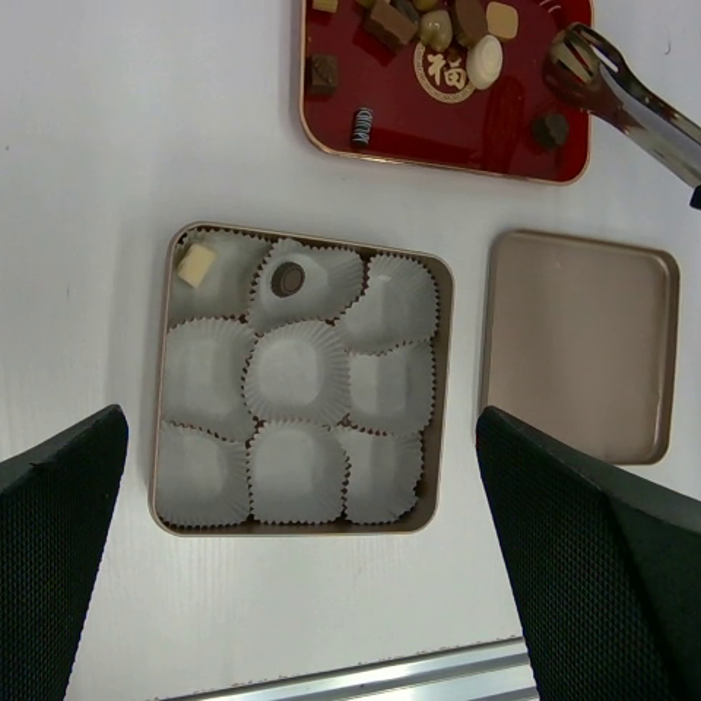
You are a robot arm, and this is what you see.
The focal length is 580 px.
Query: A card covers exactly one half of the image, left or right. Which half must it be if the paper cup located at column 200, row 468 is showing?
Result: right
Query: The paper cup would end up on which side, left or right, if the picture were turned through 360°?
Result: left
